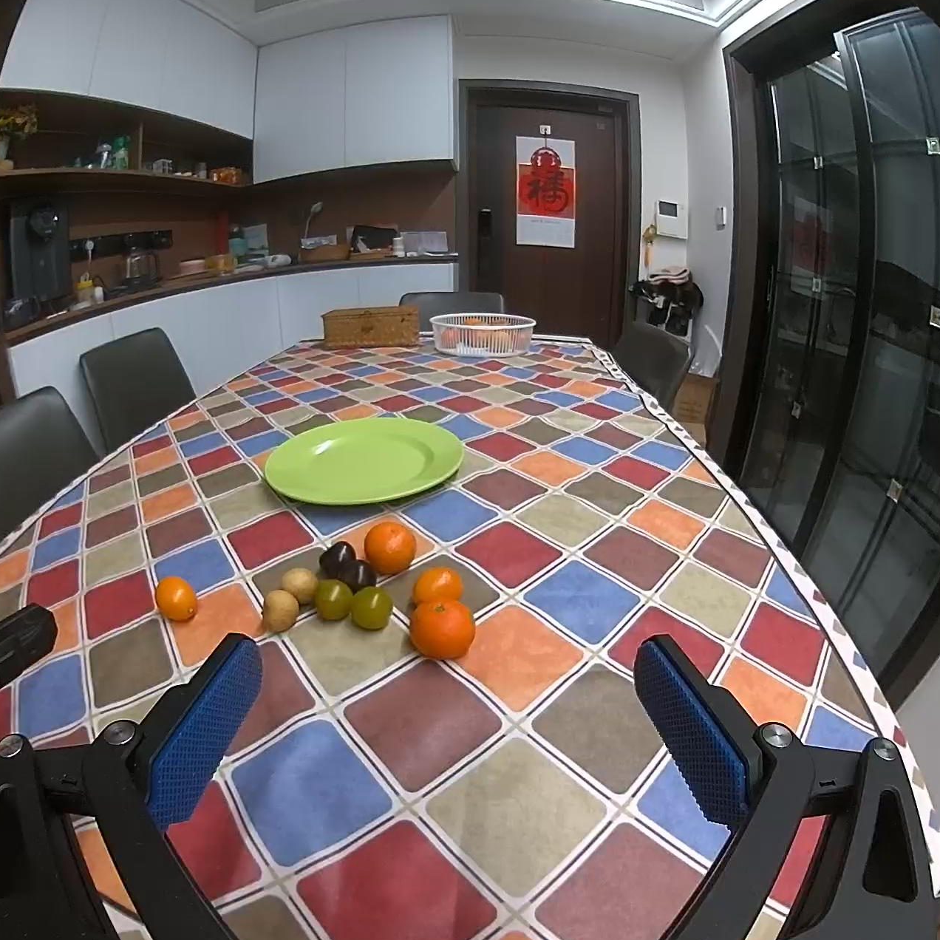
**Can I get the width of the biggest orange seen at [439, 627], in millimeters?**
Roughly 40 mm.

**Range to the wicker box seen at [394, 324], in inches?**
44.1 in or so.

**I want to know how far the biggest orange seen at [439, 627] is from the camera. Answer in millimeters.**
I'd say 263 mm.

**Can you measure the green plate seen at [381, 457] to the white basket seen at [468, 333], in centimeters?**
About 59.1 cm.

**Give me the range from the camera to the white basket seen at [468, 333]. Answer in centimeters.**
99.8 cm from the camera.

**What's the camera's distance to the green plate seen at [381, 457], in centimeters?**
Somewhere near 52.5 cm.

